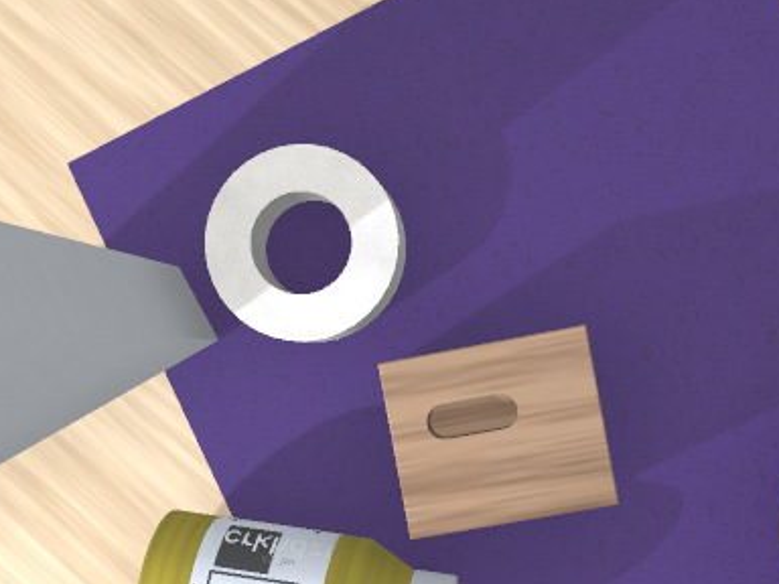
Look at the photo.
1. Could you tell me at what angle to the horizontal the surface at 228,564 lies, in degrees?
34 degrees
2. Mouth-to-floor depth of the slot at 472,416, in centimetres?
0.9 cm
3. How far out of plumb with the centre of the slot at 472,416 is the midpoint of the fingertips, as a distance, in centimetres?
4.4 cm
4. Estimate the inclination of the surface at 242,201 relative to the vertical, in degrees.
90 degrees
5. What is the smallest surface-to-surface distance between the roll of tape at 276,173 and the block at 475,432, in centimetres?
1.6 cm
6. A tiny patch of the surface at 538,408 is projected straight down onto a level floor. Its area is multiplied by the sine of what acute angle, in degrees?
90 degrees
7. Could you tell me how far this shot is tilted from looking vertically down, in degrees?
9 degrees
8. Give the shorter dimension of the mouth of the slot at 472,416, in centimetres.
1.0 cm
